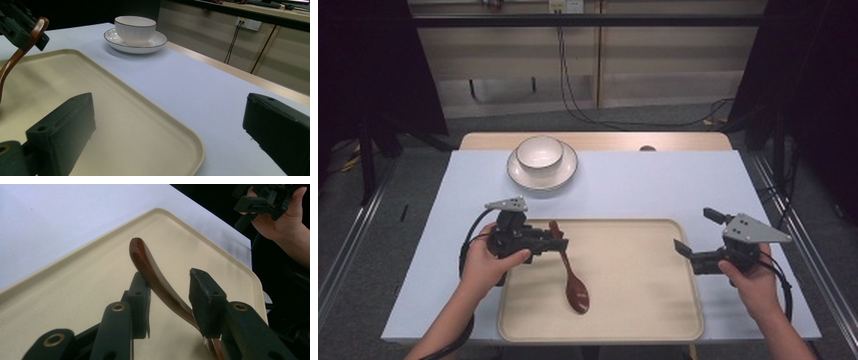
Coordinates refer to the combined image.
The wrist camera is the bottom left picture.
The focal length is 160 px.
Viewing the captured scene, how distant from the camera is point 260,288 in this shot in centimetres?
31.0

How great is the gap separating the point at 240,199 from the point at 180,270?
0.137m

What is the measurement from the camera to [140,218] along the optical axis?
0.921 ft

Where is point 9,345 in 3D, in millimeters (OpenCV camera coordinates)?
(-101, 51, 110)

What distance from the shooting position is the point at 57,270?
0.506 feet

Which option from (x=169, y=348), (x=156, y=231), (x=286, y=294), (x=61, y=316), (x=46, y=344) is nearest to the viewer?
(x=46, y=344)

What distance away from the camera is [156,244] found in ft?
0.874

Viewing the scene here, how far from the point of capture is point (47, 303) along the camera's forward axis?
13.6 centimetres

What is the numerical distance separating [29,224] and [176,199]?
0.379m

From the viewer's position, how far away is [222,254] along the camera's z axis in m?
0.347

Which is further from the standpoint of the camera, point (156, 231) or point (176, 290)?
point (156, 231)

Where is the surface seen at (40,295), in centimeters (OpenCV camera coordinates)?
(-10.0, 2.1, 13.7)

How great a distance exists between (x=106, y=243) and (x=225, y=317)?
0.180 meters

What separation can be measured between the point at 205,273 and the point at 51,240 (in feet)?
0.584

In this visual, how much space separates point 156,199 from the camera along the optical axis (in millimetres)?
392

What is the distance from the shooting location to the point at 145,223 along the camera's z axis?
0.959 feet

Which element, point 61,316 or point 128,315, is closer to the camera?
point 128,315
